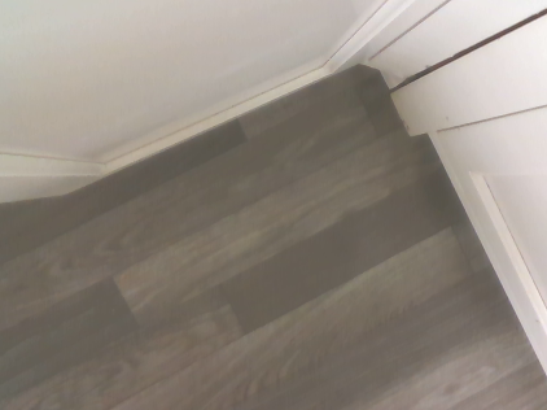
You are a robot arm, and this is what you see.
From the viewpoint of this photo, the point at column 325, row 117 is 88.9 centimeters away.
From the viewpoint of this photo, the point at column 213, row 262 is 89.0 centimeters away.
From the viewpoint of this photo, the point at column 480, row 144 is 70.2 centimeters away.
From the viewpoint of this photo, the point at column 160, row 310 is 88.9 centimeters away.
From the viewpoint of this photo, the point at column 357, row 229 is 89.8 centimeters away.
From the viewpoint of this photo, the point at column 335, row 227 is 89.7 centimeters away.
